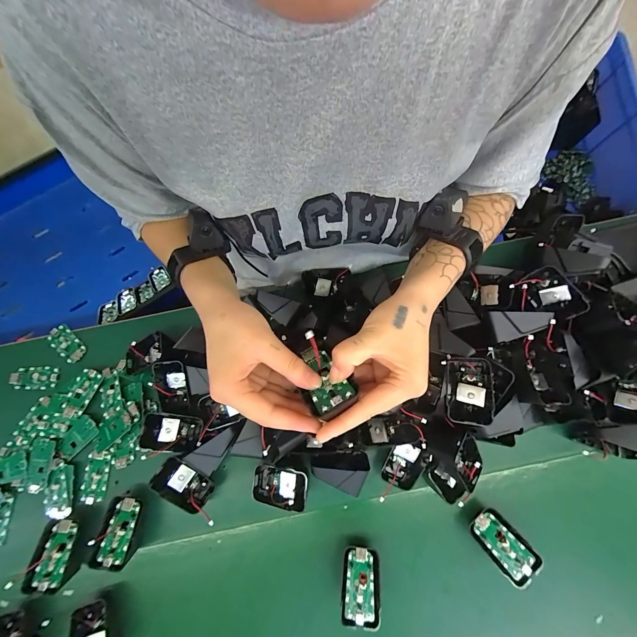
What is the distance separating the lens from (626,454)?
0.353 meters

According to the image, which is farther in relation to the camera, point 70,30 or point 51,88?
point 51,88

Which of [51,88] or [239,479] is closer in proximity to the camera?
[51,88]

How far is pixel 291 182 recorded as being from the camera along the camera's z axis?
22.8 centimetres

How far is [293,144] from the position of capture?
0.671 ft

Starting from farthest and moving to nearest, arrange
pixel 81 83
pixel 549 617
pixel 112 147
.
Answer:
pixel 549 617 → pixel 112 147 → pixel 81 83

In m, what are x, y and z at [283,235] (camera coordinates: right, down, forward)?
(-0.034, -0.079, 0.276)

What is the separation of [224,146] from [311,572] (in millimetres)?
551

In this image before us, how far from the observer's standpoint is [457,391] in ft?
1.070

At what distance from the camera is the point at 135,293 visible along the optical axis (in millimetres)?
668

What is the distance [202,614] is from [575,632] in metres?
0.478

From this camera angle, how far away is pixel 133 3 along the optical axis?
0.150 meters

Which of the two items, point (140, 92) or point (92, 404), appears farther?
point (92, 404)

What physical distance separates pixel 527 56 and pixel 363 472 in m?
0.386

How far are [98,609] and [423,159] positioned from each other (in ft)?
1.975

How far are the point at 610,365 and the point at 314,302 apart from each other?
337mm

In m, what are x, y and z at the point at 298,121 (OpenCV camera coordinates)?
(-0.013, -0.131, 0.192)

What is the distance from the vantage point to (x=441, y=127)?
0.688 ft

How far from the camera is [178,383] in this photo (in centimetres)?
39.0

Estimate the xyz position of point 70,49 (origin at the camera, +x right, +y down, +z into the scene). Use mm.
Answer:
(-142, -153, 165)

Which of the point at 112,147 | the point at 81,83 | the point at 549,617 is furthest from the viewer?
the point at 549,617

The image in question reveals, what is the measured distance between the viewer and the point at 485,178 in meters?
0.287

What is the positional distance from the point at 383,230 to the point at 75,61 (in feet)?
0.808
